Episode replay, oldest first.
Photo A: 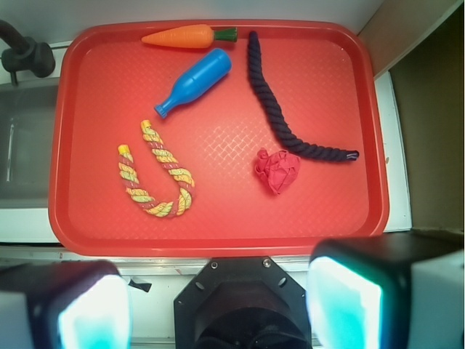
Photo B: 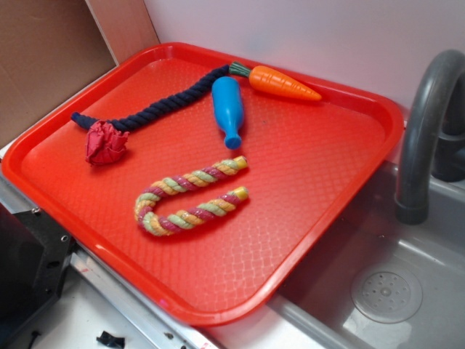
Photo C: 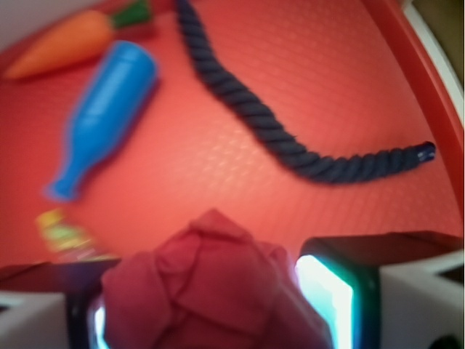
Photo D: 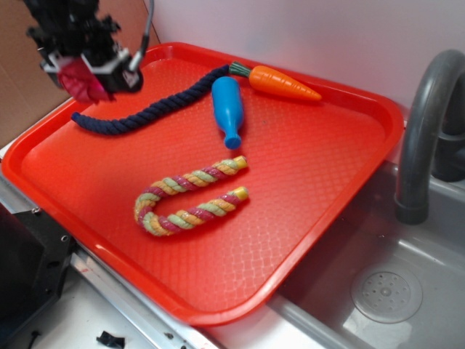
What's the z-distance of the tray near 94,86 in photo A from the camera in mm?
312
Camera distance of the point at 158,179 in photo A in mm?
298
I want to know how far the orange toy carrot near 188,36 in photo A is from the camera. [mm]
308
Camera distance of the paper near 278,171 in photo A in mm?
266
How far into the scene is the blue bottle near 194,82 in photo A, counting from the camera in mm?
291
